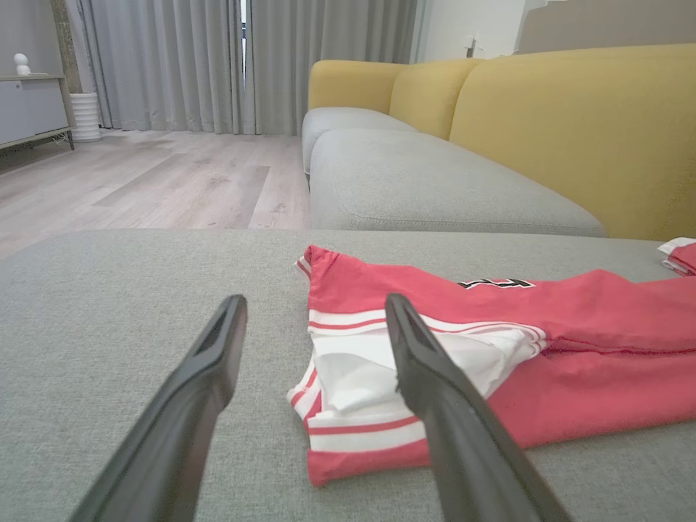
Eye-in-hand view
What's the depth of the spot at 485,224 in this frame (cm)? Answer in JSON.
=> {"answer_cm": 67.6}
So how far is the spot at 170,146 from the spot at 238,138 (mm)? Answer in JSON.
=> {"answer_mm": 715}
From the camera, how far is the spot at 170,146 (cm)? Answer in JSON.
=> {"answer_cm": 268.7}
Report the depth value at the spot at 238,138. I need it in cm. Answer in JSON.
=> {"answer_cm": 324.5}
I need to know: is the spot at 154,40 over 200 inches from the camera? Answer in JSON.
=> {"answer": false}
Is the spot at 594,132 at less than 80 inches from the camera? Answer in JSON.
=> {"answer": true}
